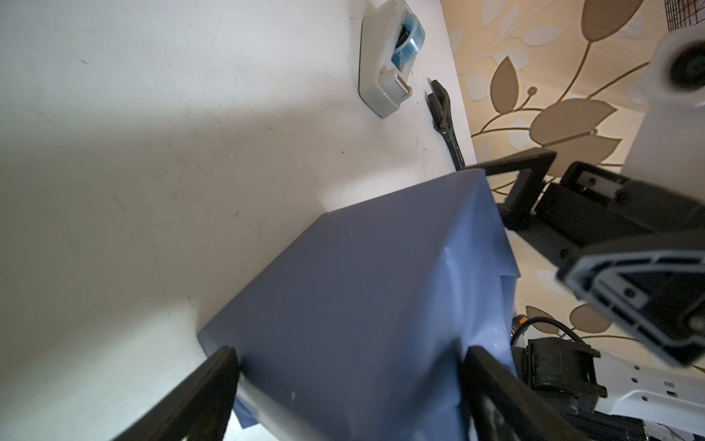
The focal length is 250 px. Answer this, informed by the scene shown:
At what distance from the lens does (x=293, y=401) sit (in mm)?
75

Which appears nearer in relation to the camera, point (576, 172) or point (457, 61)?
point (576, 172)

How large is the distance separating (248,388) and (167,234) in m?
0.092

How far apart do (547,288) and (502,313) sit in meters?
0.710

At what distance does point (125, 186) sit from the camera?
4.92 inches

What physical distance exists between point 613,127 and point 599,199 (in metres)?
0.494

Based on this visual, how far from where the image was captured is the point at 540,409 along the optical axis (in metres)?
0.063

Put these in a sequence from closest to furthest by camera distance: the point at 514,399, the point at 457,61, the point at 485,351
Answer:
the point at 514,399 → the point at 485,351 → the point at 457,61

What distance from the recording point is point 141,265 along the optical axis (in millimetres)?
126

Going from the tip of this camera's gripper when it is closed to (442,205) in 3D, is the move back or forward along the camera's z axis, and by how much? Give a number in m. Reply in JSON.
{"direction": "forward", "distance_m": 0.028}

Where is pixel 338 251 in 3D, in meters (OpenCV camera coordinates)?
(-0.007, 0.016, 0.136)

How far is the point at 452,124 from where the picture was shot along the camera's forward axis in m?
0.463

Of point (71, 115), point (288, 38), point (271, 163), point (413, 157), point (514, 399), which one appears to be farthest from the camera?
point (413, 157)

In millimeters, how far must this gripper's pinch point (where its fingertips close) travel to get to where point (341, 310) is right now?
19

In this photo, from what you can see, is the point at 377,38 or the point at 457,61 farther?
the point at 457,61

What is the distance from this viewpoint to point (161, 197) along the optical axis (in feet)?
0.444

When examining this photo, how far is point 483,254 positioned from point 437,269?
3.8cm

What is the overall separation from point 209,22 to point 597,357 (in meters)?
0.568

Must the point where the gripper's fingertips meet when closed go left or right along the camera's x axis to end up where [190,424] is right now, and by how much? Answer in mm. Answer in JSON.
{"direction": "left", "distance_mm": 44}

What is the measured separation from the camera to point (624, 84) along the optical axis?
1.529 ft

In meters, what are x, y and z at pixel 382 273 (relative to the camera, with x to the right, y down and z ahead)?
(0.013, 0.020, 0.101)

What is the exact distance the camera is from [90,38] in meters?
0.122

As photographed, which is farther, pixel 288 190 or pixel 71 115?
pixel 288 190

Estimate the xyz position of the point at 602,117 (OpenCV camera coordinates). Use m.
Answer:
(0.509, -0.196, 0.497)

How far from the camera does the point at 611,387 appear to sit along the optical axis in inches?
12.56

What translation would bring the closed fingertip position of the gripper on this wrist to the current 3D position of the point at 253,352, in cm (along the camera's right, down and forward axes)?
(-3.9, -0.1, 0.6)

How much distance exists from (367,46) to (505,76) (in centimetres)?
45.7
